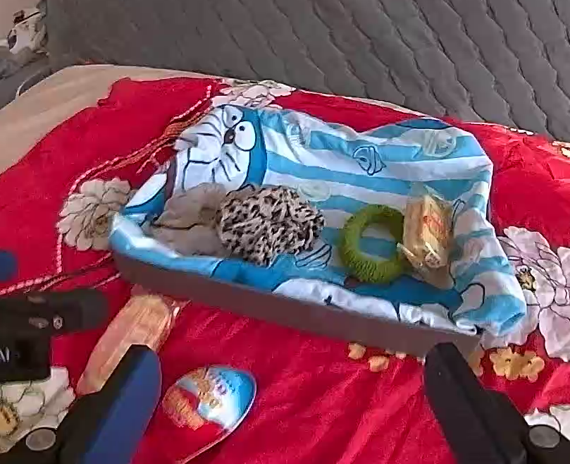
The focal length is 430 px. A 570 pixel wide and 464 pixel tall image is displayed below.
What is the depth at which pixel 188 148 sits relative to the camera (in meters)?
0.41

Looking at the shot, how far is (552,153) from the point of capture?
477 millimetres

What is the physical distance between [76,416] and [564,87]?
2.354ft

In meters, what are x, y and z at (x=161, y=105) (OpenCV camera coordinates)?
(-0.169, -0.173, 0.559)

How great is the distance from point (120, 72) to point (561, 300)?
726mm

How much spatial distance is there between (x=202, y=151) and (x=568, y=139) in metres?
0.57

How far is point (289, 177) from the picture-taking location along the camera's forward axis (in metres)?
0.46

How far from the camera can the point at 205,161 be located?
0.42 meters

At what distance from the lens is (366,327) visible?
297 mm

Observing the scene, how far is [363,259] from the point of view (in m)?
0.34

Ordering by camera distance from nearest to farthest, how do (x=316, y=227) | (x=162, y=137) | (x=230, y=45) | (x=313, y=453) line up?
(x=313, y=453) < (x=316, y=227) < (x=162, y=137) < (x=230, y=45)

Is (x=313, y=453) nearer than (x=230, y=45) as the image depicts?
Yes

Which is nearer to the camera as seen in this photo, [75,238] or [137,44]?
[75,238]

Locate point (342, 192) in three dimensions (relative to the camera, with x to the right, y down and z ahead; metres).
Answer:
(0.059, -0.040, 0.437)

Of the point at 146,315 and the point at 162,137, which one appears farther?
the point at 162,137

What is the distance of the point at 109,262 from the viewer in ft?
1.24

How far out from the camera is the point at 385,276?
33.8 cm

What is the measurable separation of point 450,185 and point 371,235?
0.10 m

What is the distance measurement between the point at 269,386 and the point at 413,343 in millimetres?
106

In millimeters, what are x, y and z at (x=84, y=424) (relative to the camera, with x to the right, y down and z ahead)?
(-42, 40, 78)

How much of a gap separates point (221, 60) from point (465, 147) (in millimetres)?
455

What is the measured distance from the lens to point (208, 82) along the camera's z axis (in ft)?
1.99

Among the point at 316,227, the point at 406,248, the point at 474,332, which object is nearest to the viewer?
the point at 474,332
